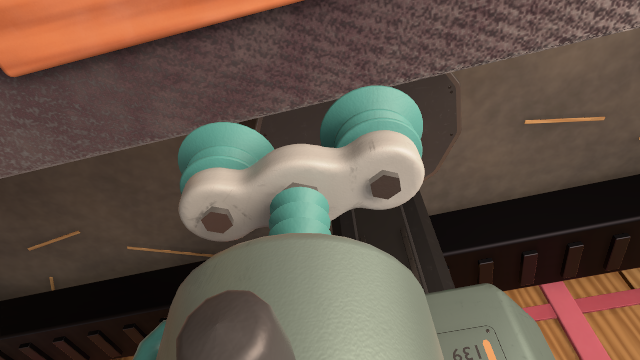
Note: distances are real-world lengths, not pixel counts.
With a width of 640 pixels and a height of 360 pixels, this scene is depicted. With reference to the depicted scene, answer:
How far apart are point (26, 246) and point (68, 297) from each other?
0.888ft

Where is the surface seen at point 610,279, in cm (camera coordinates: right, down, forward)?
(115.2, 39.5, 162.0)

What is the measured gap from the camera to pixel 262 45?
1.371 ft

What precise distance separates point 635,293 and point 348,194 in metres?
1.908

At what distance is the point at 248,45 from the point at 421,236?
0.594 metres

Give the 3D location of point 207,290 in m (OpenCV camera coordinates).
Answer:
(-0.018, 0.018, 0.065)

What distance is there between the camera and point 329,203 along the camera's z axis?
0.115m

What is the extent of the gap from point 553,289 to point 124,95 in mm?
1722

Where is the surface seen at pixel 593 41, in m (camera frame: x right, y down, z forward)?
(0.834, -0.423, 1.246)

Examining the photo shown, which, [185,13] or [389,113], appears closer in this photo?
[389,113]

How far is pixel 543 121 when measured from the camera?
1409mm

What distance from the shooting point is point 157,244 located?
67.61 inches

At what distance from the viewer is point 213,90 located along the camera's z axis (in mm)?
447

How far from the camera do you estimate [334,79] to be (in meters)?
0.445

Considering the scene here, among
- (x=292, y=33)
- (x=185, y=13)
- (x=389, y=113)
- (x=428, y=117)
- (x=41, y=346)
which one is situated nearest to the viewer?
(x=389, y=113)

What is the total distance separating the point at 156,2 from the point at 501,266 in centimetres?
147.4

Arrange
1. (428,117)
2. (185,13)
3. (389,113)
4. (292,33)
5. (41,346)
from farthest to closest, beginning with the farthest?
1. (41,346)
2. (428,117)
3. (292,33)
4. (185,13)
5. (389,113)

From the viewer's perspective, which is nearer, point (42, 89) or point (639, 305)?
point (42, 89)

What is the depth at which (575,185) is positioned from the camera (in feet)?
5.303

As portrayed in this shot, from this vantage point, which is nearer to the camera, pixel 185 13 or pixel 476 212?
pixel 185 13

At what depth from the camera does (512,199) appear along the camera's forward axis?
156.6cm

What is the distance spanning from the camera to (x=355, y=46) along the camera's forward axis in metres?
0.423

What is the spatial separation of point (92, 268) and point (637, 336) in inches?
84.86
